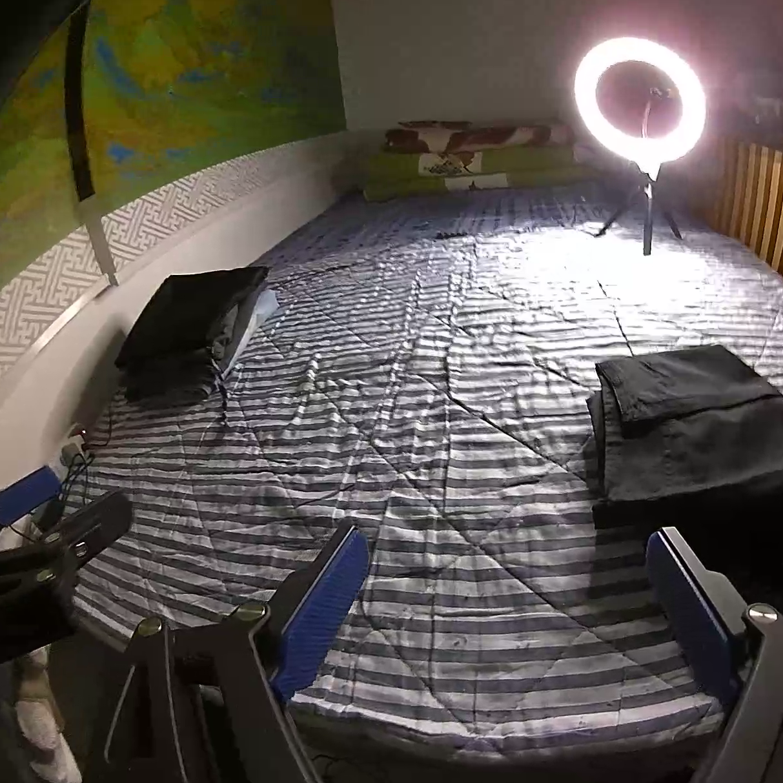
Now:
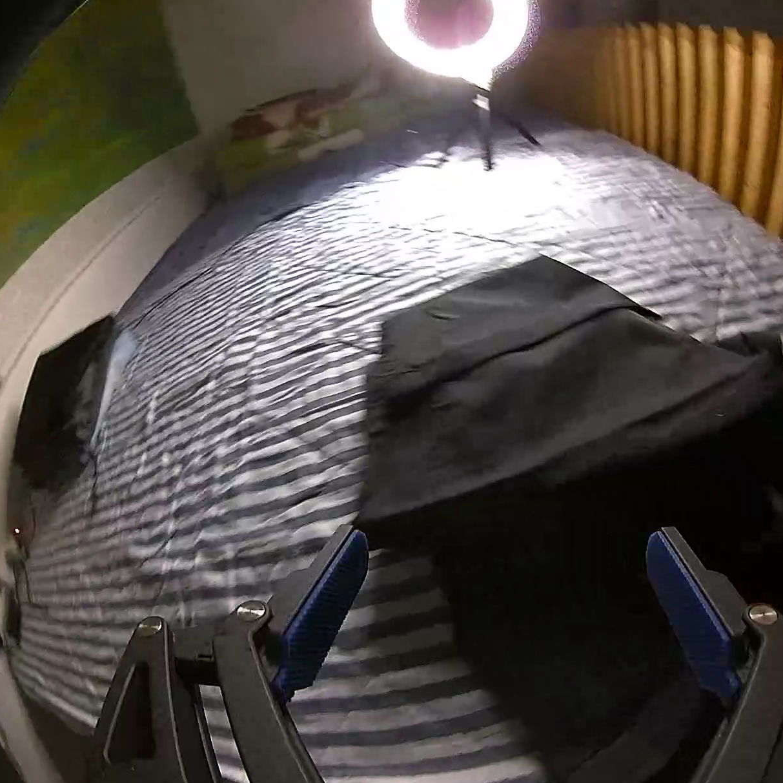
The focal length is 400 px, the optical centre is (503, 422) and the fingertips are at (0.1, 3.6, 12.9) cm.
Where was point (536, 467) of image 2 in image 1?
[739, 483]
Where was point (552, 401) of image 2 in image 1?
[742, 446]
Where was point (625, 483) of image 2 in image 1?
out of view
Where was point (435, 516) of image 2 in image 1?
[661, 508]
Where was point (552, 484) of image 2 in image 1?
[750, 495]
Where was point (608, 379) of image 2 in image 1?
[772, 439]
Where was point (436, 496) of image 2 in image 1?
[670, 492]
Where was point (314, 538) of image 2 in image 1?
[538, 514]
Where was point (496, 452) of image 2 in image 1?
[709, 470]
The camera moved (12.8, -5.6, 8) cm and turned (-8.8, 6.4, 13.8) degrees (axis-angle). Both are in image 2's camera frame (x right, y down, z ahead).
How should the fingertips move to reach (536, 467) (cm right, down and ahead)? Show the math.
Same point in image 1: (739, 483)
Lens distortion: too large to triangulate
Estimated depth ≈ 18.8 cm
Right of the camera = (x − centre x) × depth / focal length = (536 − 503) × 18.8 / 400 = 1.6 cm
Down from the camera = (y − centre y) × depth / focal length = (467 − 422) × 18.8 / 400 = 2.1 cm
From the fingertips = (right, down, depth) − fingertips = (1.6, 2.1, 18.8) − (0.1, 3.6, 12.9) = (1.5, -1.5, 5.9) cm
Would closing now pinch that exact spot? no
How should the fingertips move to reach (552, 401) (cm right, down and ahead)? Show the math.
Same point in image 1: (742, 446)
Lens distortion: too large to triangulate
Estimated depth ≈ 21.5 cm
Right of the camera = (x − centre x) × depth / focal length = (552 − 503) × 21.5 / 400 = 2.6 cm
Down from the camera = (y − centre y) × depth / focal length = (401 − 422) × 21.5 / 400 = -1.1 cm
From the fingertips = (right, down, depth) − fingertips = (2.6, -1.1, 21.5) − (0.1, 3.6, 12.9) = (2.5, -4.7, 8.6) cm
Would closing now pinch that exact spot? no
